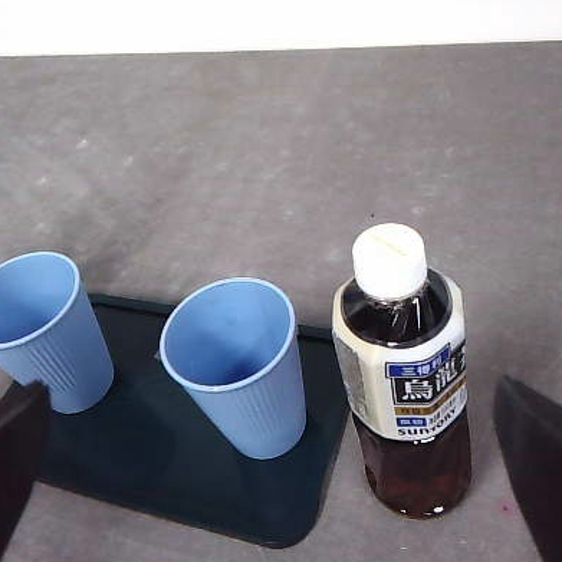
In gripper terms, how much left/right and up/down until the tool tip points at the tray at <143, 450>? Answer in millimeters.
left by 91 millimeters, down by 230 millimeters
Looking at the image, how far left or right of the fingertips is the dark bottle at <398, 314>? Answer in millimeters.
right by 54 millimeters
depth of the dark bottle at <398, 314>
Answer in millimeters.
about 280 millimeters
